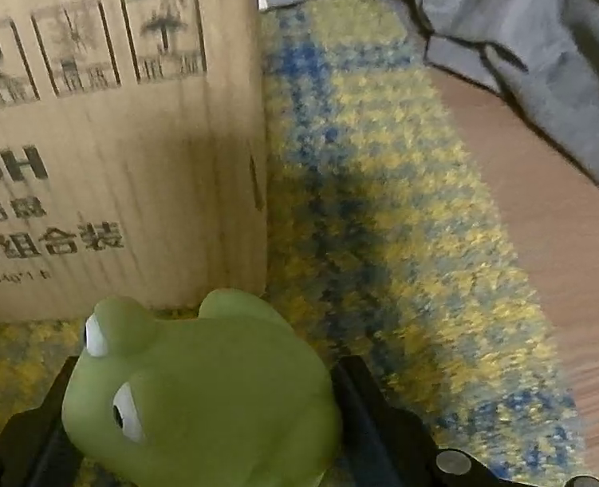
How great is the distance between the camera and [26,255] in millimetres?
151

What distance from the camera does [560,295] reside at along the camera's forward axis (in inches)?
8.60

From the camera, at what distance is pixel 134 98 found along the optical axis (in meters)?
0.115

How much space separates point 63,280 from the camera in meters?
0.166

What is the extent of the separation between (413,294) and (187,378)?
5.57 inches

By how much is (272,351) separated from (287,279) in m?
0.110

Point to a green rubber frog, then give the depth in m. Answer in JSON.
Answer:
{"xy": [214, 410], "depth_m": 0.085}

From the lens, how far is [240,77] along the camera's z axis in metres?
0.117

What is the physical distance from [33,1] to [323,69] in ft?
0.844

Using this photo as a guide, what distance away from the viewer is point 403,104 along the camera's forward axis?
0.988 ft

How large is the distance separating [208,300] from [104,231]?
0.058m

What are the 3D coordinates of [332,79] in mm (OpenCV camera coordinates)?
(25, -109, 317)

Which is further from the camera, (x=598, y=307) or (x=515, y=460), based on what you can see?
(x=598, y=307)

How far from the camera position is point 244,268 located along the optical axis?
17.8 centimetres

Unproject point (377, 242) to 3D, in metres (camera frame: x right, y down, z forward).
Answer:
(0.036, -0.001, 0.226)

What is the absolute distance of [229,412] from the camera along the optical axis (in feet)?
0.286

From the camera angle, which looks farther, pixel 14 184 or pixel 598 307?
pixel 598 307

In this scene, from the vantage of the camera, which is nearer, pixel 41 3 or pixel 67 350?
pixel 41 3
